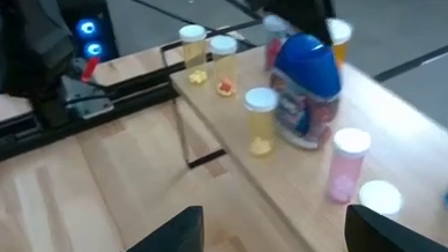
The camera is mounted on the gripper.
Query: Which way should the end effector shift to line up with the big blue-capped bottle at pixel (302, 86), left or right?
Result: right
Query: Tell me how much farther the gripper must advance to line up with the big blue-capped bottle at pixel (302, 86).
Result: around 21.2 cm
